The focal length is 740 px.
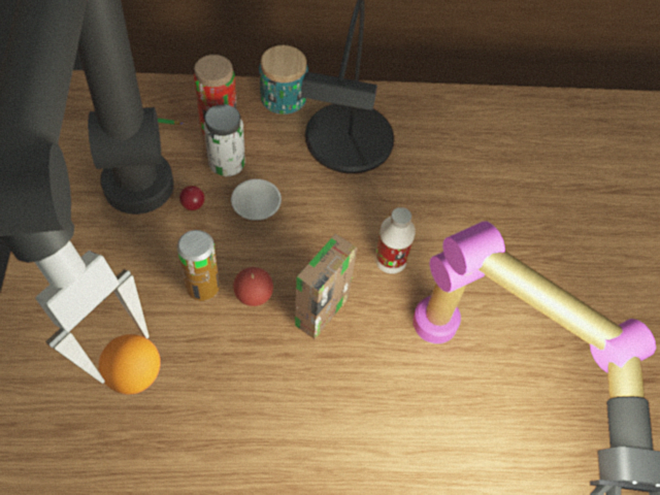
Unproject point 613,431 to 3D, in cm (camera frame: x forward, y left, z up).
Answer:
(92.6, -35.3, -23.0)

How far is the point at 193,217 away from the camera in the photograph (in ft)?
4.148

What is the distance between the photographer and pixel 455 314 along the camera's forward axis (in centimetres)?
115.6

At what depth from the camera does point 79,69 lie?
2.521m

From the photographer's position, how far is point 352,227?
4.174 ft

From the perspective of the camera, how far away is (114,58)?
1021 millimetres

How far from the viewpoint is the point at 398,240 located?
114.8 cm

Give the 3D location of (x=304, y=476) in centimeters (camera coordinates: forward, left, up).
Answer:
(104.6, 3.6, -32.4)

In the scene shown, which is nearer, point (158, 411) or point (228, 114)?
point (158, 411)

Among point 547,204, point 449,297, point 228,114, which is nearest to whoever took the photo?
point 449,297

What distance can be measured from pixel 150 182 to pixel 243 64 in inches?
23.12

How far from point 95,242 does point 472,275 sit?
62.3 cm

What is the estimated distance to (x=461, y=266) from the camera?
0.953m

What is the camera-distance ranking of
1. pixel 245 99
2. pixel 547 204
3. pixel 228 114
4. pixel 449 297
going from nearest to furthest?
pixel 449 297
pixel 228 114
pixel 547 204
pixel 245 99

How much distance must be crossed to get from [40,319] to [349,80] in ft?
2.021

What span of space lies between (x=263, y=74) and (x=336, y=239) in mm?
422

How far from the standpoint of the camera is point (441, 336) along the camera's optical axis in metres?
1.142

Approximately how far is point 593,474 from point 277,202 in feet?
2.139

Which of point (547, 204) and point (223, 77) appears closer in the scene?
point (223, 77)

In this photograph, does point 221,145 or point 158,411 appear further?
point 221,145

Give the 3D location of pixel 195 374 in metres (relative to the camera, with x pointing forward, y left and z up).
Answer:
(1.116, 0.202, -0.192)

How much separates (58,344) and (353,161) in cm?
64.8

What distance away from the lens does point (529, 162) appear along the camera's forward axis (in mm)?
1370
